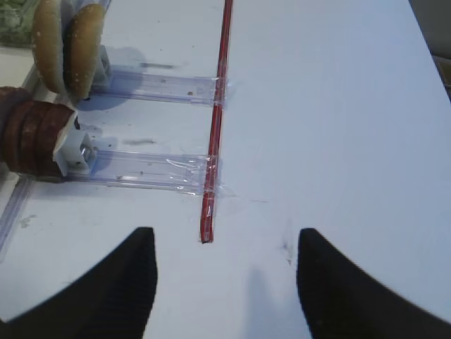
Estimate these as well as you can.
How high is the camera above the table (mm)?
approximately 285 millimeters
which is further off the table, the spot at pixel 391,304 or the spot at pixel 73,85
the spot at pixel 391,304
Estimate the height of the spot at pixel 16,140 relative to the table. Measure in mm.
approximately 57 millimeters
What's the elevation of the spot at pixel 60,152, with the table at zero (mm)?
approximately 41 millimeters
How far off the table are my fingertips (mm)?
approximately 167 millimeters
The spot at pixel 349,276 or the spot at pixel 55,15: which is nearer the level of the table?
the spot at pixel 55,15
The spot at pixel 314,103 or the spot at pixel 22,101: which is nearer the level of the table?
the spot at pixel 314,103
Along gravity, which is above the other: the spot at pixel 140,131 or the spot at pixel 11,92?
the spot at pixel 11,92
